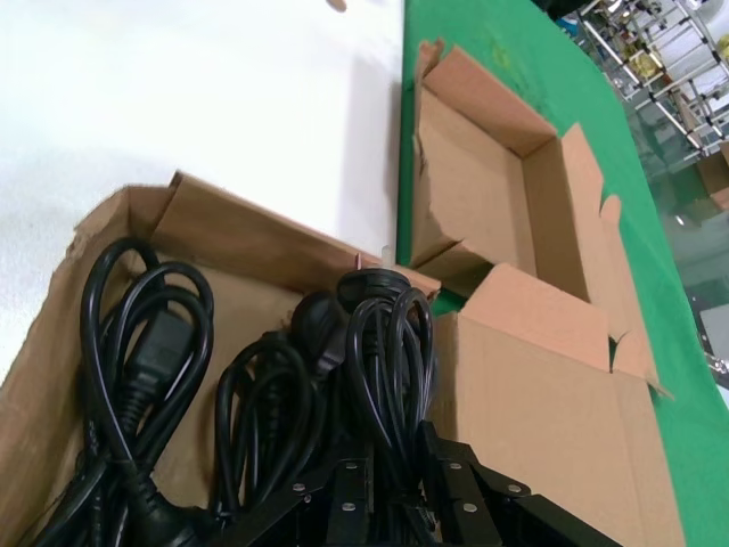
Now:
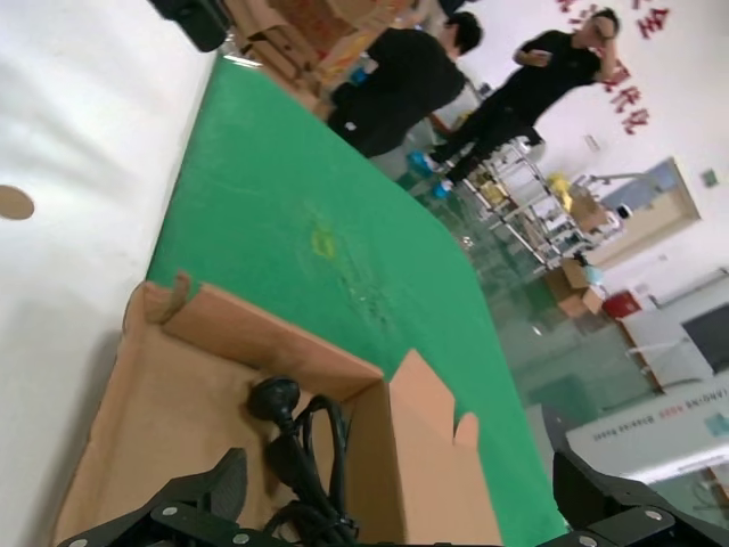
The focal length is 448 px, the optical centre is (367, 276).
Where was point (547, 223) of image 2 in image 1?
[710, 102]
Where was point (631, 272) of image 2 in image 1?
out of view
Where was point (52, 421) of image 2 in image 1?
[381, 115]
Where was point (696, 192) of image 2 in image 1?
out of view
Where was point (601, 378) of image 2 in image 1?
out of view
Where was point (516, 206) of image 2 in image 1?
[671, 81]
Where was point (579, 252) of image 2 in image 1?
out of view
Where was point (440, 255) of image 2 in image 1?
[591, 88]
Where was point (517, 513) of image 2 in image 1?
[647, 276]
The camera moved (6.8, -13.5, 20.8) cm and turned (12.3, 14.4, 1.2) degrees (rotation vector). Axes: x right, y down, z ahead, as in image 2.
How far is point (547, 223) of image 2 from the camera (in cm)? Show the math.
In image 1: (710, 102)
Lens distortion: small
With the camera's turn undone = (710, 102) rotated by (-12.3, -14.4, -1.2) degrees = (543, 217)
Shift in y = 217 − 223 = -6 px, too small to triangulate
Depth by eye ≈ 521.1 cm
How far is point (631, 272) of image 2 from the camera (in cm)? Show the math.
In image 1: out of view, so can't triangulate
Depth by eye ≈ 616.5 cm
